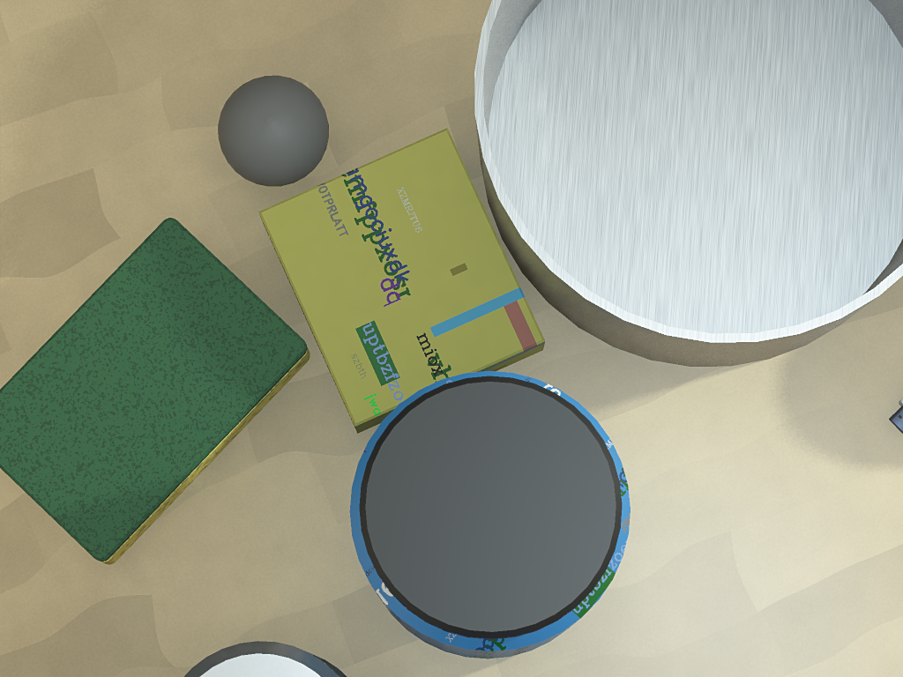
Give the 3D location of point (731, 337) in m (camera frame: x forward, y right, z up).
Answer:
(1.041, 0.093, 0.000)

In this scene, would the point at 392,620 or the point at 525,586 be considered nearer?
the point at 525,586

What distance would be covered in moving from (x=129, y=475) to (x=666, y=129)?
0.231 metres

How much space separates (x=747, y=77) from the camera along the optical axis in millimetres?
1145

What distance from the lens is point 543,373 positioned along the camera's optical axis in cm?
113.6

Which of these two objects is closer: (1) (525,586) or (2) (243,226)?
(1) (525,586)

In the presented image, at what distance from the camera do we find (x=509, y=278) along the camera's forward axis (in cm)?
111.1

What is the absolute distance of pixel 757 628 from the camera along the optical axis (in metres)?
1.125

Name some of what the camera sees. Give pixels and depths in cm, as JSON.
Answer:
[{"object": "jar", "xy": [489, 513], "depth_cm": 97.8}, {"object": "box", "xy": [401, 277], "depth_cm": 111.1}]

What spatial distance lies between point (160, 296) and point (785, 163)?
23.1cm

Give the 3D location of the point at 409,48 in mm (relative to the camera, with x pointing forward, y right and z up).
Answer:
(1150, -15, 106)

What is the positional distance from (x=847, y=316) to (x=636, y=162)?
10.8cm

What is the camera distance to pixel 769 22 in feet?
3.763

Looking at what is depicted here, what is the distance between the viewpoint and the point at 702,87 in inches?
45.04

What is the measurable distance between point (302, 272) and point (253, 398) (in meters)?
0.048

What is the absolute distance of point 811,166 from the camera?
1141 millimetres

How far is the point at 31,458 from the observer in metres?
1.103
